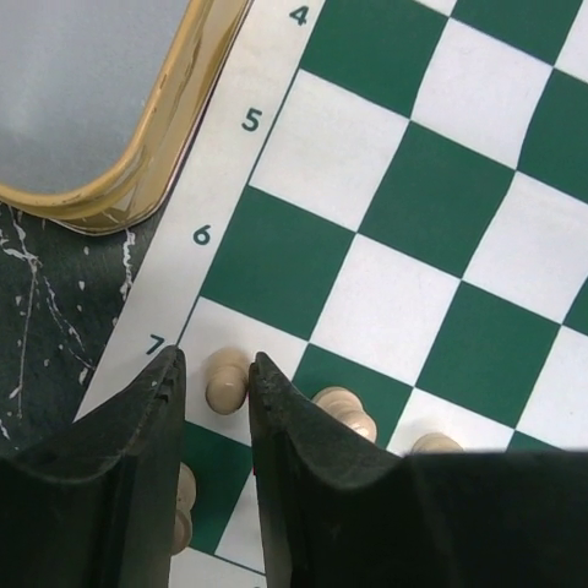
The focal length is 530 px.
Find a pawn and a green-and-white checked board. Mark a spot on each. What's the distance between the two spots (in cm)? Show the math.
Pawn: at (346, 398), depth: about 15.8 cm
Green-and-white checked board: at (455, 229), depth: about 16.5 cm
Offset in the image plane: about 6.3 cm
Depth offset = 16.5 - 15.8 = 0.7 cm
Straight-line distance = sqrt(offset in the image plane^2 + depth offset^2) = sqrt(6.3^2 + 0.7^2) = 6.3 cm
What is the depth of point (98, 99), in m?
0.16
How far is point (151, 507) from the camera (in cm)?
9.2
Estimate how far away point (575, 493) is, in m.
0.03
